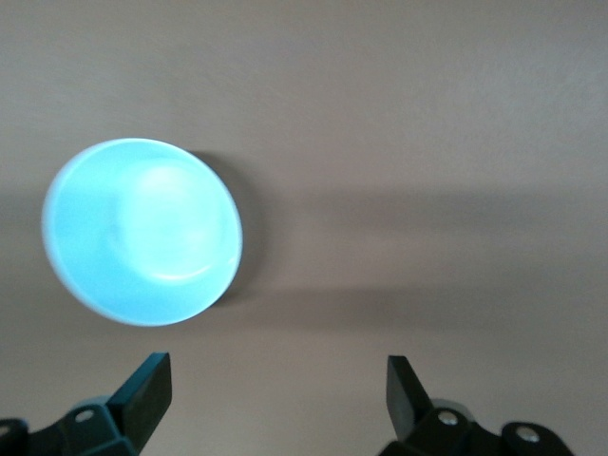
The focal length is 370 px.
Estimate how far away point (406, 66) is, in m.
0.247
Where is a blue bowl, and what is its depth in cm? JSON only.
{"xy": [142, 232], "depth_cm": 26.4}
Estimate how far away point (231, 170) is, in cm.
26.1
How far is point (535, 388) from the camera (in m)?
0.306
